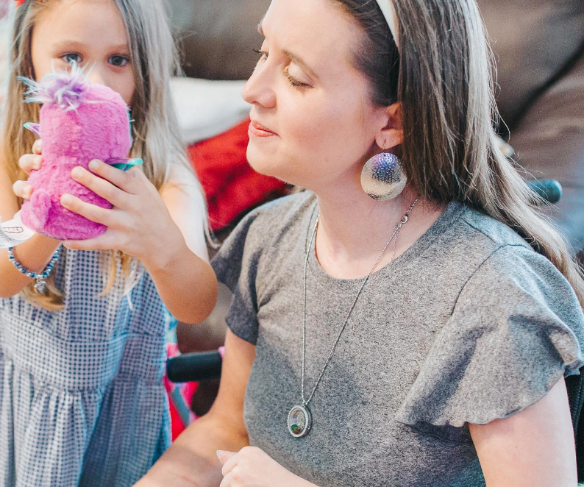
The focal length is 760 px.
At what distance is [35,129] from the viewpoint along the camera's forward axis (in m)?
0.84

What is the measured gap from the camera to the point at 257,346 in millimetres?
1066

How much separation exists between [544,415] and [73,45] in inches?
31.1

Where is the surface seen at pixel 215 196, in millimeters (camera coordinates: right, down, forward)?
(-201, -124, 1985)

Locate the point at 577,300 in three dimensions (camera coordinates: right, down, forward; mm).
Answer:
(308, 62, 812)

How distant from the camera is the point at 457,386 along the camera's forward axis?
79cm

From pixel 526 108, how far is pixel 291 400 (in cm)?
129

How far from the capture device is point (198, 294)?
3.30 feet

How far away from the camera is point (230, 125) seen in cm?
208

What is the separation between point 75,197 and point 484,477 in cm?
55

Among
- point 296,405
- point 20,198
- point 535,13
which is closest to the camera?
point 296,405

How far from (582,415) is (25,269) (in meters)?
0.72

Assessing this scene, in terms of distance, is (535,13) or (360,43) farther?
(535,13)

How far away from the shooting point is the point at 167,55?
123 cm

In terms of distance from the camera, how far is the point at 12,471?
3.86ft

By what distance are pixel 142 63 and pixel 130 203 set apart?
385mm

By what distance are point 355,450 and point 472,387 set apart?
19 centimetres

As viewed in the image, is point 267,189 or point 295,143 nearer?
point 295,143

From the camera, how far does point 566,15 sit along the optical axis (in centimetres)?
193

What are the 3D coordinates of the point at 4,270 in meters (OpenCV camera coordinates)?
(-0.38, 0.04, 1.01)

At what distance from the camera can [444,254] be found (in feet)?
2.83

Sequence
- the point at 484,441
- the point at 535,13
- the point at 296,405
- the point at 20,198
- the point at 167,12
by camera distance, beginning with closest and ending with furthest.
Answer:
the point at 484,441 < the point at 296,405 < the point at 20,198 < the point at 167,12 < the point at 535,13

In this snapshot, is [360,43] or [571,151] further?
[571,151]
